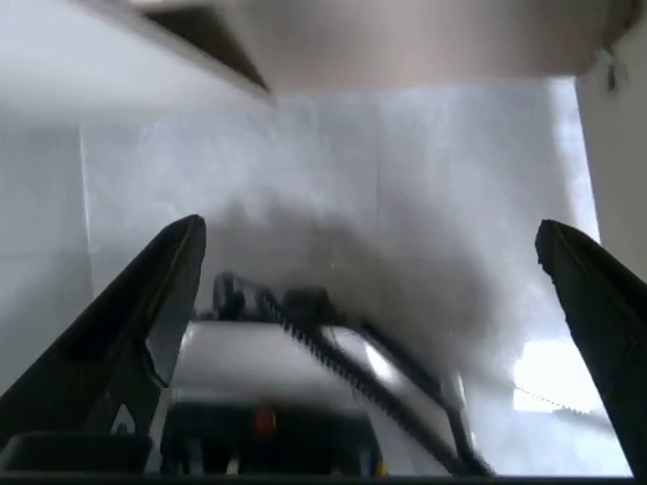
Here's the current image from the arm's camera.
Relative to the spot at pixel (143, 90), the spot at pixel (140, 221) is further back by 385 millimetres.
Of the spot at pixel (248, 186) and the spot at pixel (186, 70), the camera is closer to the spot at pixel (186, 70).
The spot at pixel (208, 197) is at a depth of 772 millimetres.
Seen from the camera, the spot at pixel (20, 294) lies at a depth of 743 millimetres.
